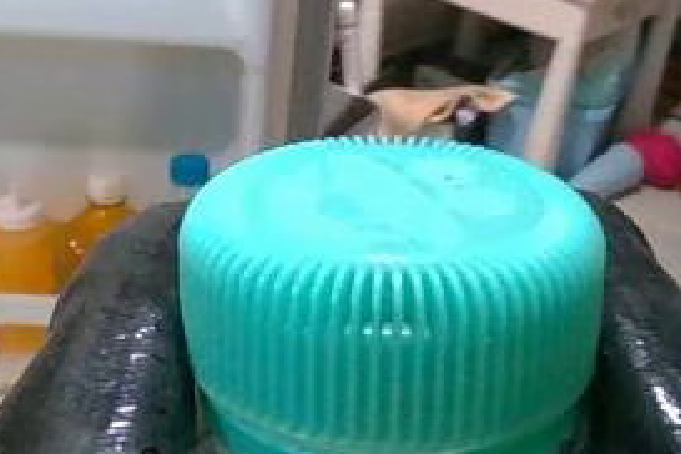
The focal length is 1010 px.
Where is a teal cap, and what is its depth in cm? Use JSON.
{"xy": [392, 295], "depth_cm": 6.4}
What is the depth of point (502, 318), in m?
0.064
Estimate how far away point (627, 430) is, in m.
0.067
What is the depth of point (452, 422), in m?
0.064
